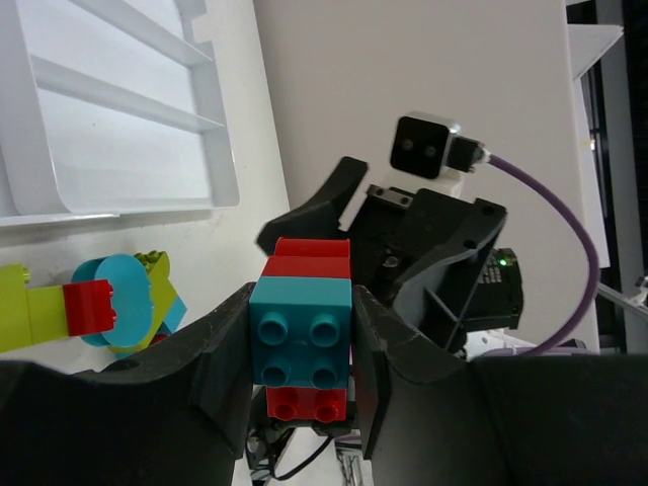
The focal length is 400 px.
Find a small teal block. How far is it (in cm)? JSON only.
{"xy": [300, 314], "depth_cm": 12.1}
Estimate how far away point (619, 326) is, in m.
3.224
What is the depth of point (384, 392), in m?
0.071
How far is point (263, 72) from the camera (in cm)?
74.7
